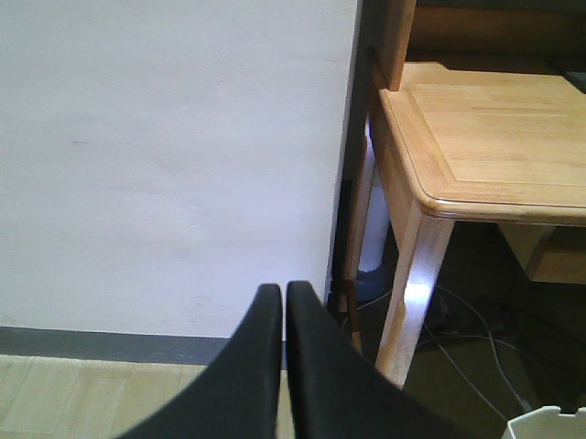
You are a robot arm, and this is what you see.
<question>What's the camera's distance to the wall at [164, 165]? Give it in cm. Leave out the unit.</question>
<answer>81.3</answer>
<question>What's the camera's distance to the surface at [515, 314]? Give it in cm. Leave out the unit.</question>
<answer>132.8</answer>
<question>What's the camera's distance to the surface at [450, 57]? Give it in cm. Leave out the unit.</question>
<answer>86.2</answer>
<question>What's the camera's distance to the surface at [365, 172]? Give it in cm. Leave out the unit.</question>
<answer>102.7</answer>
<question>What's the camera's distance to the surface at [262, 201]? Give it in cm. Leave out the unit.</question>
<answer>85.1</answer>
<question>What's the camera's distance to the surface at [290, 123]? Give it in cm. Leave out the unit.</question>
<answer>75.4</answer>
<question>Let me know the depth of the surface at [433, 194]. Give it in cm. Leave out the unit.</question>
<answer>48.6</answer>
